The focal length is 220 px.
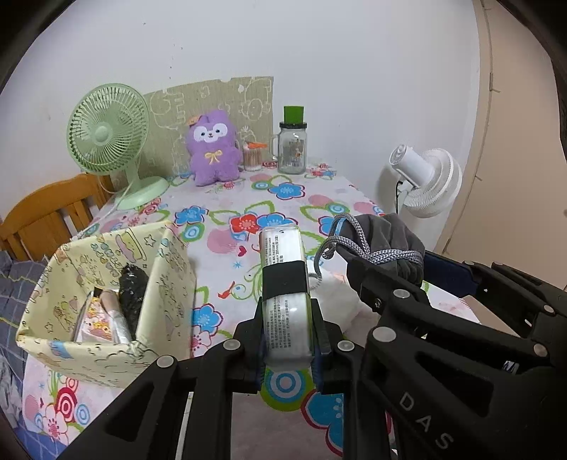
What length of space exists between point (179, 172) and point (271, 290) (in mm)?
661

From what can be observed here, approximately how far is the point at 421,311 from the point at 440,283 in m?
0.066

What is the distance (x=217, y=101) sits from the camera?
509 millimetres

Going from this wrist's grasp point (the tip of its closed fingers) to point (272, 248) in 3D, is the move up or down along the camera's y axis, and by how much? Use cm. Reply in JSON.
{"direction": "up", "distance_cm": 3.4}

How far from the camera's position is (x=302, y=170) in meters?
0.572

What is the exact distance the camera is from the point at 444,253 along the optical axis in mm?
1114

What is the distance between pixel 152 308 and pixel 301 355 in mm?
114

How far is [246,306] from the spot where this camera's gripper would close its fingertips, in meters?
0.132

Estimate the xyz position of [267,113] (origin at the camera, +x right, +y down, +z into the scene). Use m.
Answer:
(-0.054, -0.408, 0.574)

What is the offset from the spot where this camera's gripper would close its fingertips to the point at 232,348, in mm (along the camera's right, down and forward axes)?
(-20, 3, -56)

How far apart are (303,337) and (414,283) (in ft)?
0.237

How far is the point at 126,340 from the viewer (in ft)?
0.515

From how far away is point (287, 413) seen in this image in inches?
6.05

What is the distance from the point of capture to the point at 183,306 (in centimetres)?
19.9

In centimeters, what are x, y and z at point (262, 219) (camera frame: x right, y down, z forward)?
(-4.1, -5.0, 39.4)

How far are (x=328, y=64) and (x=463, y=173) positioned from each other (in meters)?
0.948

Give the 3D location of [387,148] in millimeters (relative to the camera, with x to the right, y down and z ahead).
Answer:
(405, -393, 738)

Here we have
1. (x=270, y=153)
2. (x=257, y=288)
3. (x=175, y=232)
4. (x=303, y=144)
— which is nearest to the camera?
(x=175, y=232)

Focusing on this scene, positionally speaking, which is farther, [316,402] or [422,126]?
[422,126]

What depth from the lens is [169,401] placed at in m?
0.047

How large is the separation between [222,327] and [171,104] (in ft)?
2.037

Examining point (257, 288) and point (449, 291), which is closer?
point (449, 291)

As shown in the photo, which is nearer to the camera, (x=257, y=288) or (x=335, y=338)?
(x=335, y=338)

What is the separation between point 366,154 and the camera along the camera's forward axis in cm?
73.8

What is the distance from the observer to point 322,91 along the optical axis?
559mm

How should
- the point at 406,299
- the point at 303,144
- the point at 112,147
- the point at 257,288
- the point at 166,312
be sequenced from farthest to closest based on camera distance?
the point at 303,144 > the point at 112,147 > the point at 257,288 > the point at 166,312 > the point at 406,299

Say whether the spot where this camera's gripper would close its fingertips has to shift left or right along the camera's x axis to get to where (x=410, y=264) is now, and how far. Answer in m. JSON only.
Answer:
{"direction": "right", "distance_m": 0.071}
